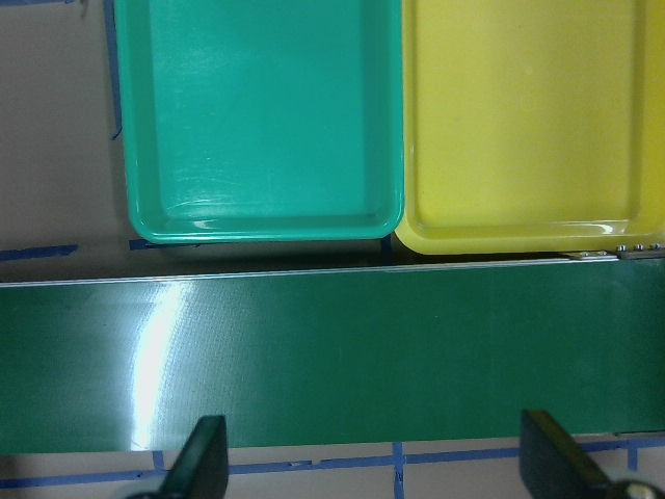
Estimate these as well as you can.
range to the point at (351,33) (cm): 44.6
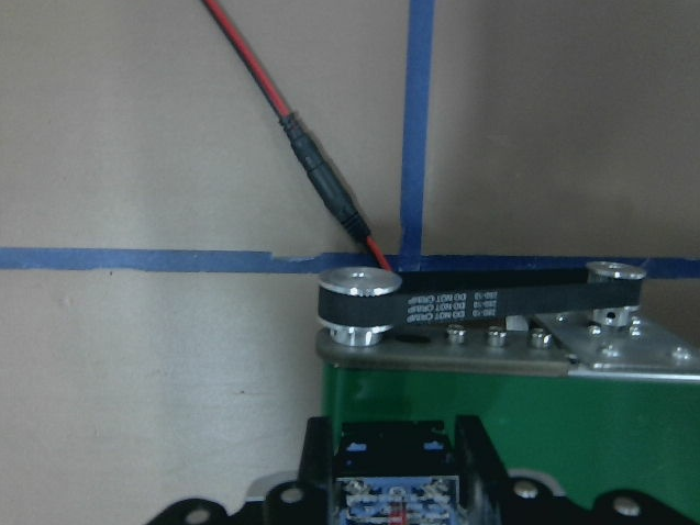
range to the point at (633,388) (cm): 16.8
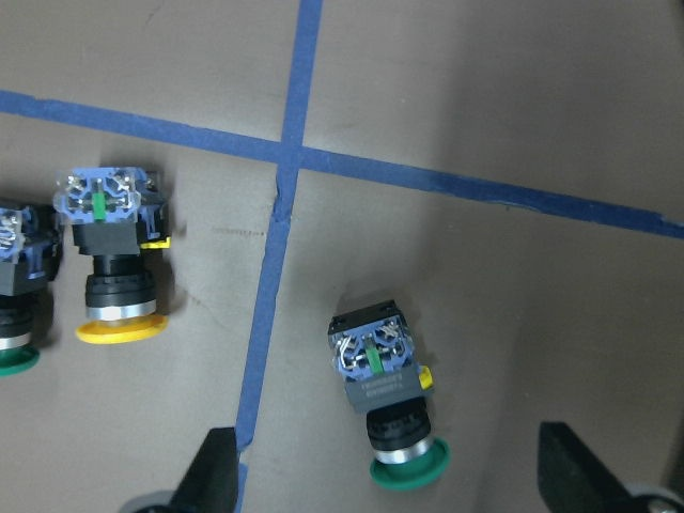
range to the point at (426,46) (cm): 22.0
